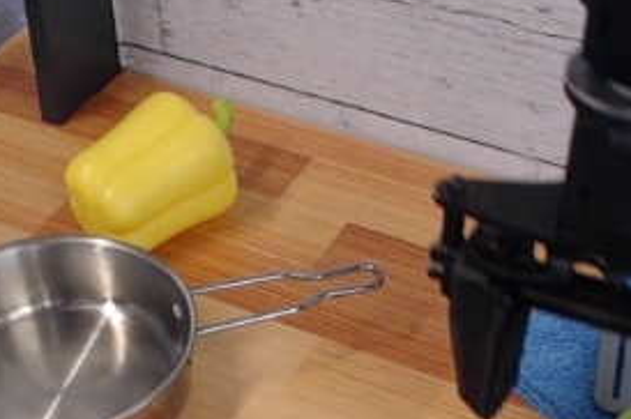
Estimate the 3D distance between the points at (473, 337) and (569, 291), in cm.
3.0
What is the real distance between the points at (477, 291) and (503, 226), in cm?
2.0
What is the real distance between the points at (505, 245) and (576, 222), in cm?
3.0
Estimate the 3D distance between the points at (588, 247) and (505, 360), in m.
0.057
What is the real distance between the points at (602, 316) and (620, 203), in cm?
4.0
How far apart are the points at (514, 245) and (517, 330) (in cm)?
2.9
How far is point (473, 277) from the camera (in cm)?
37.7
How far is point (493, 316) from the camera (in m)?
0.381
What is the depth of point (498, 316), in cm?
38.2
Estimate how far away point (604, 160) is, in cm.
34.2
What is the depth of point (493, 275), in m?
0.380
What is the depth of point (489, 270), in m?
0.377
